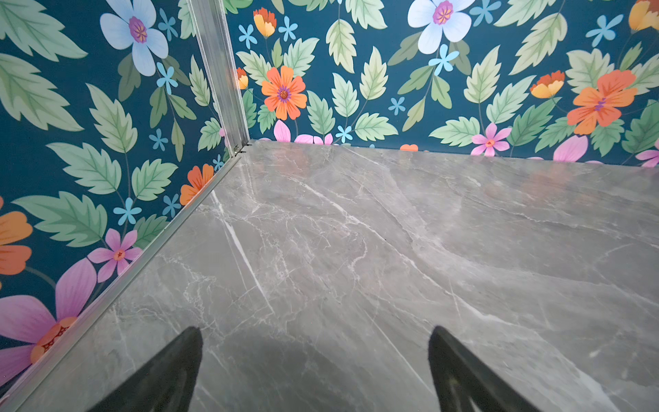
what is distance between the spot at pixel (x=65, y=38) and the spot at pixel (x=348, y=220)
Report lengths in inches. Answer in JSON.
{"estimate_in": 13.1}

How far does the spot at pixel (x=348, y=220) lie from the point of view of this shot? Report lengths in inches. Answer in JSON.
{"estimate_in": 11.2}

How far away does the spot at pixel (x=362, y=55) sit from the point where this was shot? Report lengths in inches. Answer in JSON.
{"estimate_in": 14.7}

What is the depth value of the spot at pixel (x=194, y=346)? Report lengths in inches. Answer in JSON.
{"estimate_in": 3.3}

